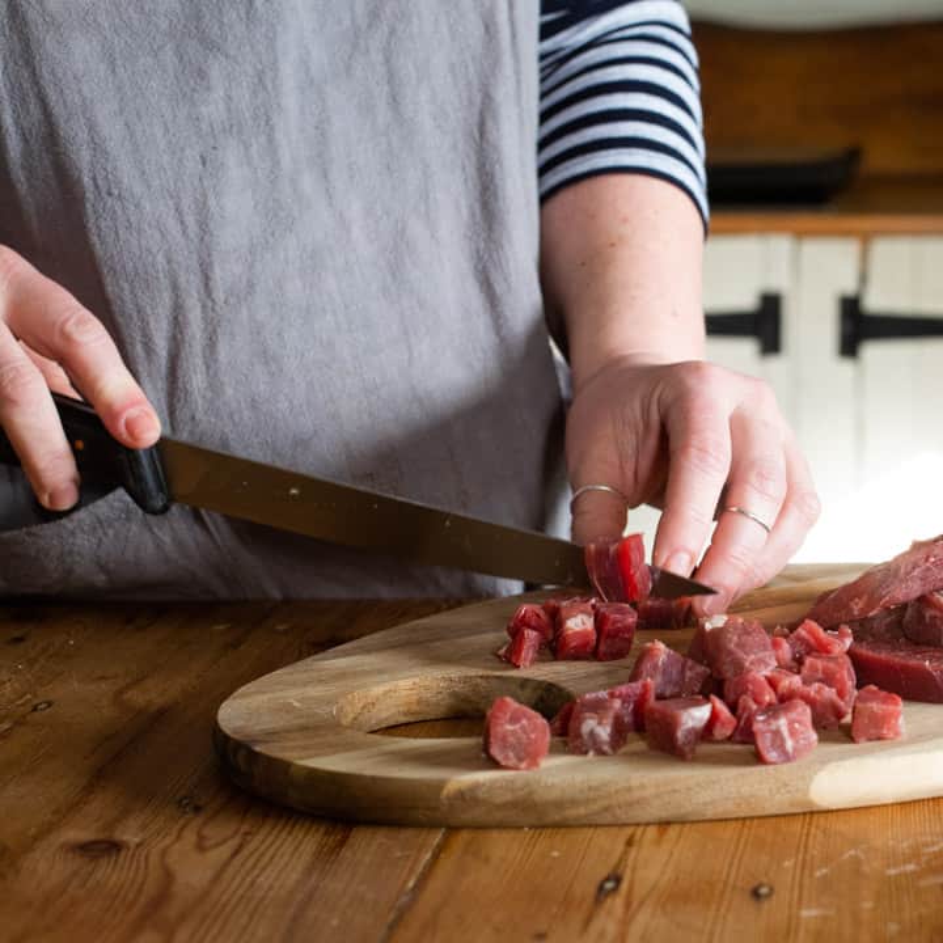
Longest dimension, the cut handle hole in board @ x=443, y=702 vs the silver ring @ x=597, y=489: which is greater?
cut handle hole in board
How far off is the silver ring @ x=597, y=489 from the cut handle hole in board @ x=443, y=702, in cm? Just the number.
12.9
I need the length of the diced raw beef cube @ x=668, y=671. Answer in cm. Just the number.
2.6
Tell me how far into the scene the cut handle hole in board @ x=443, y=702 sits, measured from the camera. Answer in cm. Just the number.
88.1
